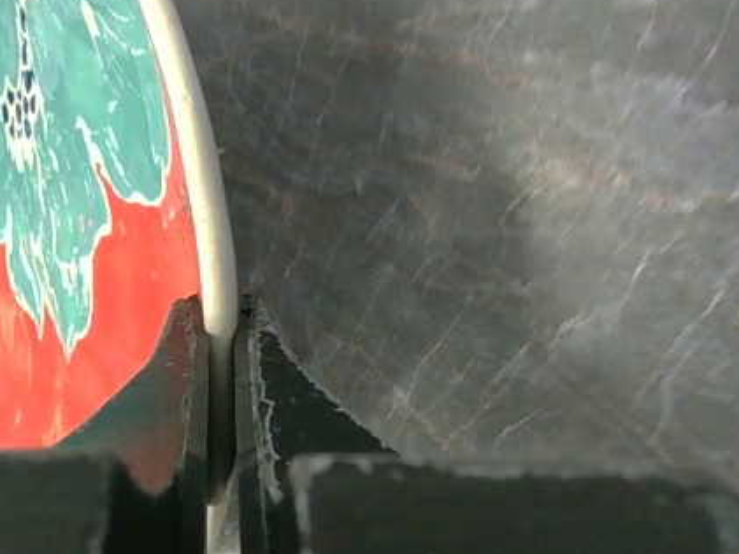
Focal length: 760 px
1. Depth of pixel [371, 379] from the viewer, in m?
0.201 m.
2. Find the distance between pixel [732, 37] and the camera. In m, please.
0.166 m.
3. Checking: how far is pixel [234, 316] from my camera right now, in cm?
11.9 cm.
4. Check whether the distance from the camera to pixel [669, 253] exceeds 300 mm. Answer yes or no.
No.
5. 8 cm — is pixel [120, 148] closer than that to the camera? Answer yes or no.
No.
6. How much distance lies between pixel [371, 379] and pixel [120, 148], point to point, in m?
0.087 m.
